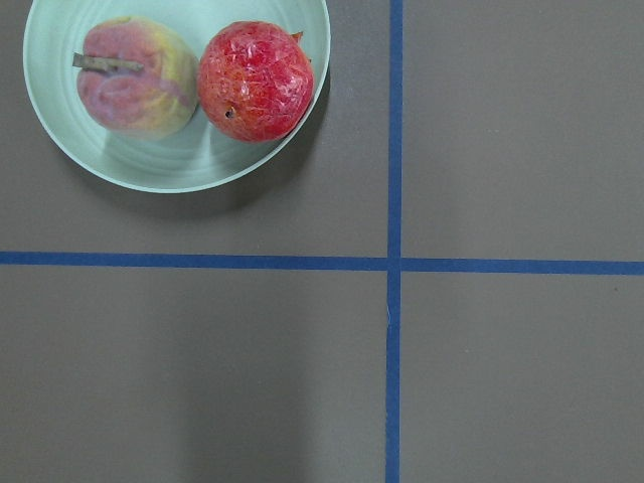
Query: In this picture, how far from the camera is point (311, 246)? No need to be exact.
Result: Estimated at 0.35 m.
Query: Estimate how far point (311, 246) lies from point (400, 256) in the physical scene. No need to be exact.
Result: approx 0.07 m
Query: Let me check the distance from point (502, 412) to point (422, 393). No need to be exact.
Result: Estimated: 0.06 m.
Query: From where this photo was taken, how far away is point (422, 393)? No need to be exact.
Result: 0.34 m, roughly.
